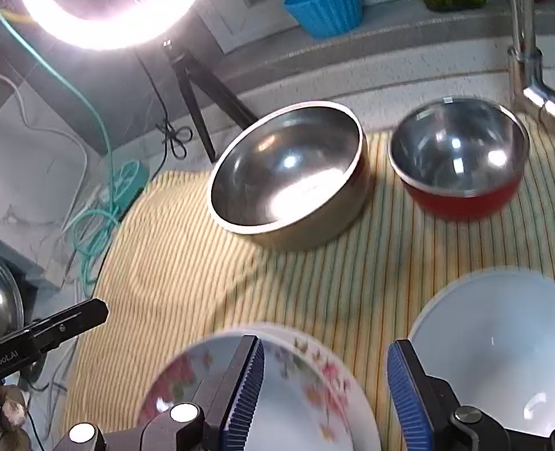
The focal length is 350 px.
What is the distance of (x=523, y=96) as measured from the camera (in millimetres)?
257

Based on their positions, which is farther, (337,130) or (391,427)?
(337,130)

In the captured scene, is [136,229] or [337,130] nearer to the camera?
[337,130]

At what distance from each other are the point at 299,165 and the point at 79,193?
22.61 inches

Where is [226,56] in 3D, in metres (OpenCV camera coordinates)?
(-0.099, -0.306, 0.583)

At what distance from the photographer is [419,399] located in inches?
2.96

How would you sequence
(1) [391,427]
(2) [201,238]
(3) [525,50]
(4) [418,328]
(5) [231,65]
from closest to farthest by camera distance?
1. (4) [418,328]
2. (1) [391,427]
3. (3) [525,50]
4. (2) [201,238]
5. (5) [231,65]

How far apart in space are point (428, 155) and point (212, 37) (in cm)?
47.8

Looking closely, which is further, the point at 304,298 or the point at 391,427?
the point at 304,298

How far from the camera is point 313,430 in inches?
7.47

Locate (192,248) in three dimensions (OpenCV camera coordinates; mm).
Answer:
(-99, 25, 397)

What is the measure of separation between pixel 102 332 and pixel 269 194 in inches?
11.46

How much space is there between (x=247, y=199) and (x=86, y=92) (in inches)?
19.46

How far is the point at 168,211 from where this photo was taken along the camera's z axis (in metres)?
0.466

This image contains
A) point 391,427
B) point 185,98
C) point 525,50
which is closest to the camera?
point 391,427

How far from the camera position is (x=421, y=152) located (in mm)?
272

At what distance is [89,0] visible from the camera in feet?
1.113

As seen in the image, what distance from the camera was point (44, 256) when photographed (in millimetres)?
594

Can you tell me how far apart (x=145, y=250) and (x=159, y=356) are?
160 mm

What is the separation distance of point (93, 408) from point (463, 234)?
442mm

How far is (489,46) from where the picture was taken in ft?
1.160

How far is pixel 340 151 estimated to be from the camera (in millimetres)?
298

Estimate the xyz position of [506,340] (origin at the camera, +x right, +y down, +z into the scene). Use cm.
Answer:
(13.7, 6.8, 17.1)
